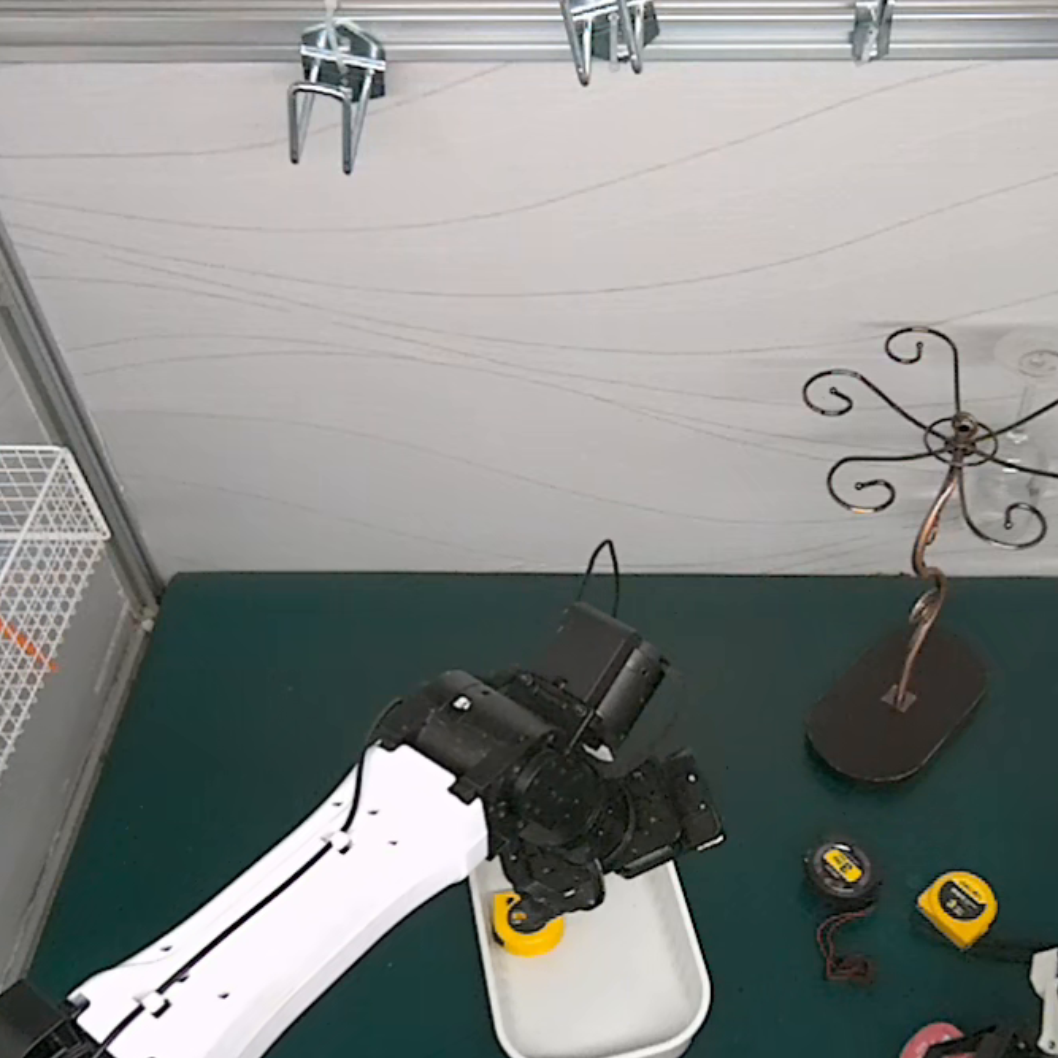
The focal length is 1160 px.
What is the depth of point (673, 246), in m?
0.988
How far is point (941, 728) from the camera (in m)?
1.089
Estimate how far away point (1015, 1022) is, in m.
0.782
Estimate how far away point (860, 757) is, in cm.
108.3
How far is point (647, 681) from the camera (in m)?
0.640
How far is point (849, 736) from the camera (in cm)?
109.5
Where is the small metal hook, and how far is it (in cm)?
(873, 21), 79.5 cm
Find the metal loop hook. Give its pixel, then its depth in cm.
(609, 11), 78.3 cm
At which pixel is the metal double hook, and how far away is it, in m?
(341, 56), 0.796 m
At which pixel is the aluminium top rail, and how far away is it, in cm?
(311, 37), 79.7 cm
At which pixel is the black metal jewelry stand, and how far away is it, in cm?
(898, 713), 111.0 cm
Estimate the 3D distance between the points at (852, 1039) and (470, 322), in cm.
70.1
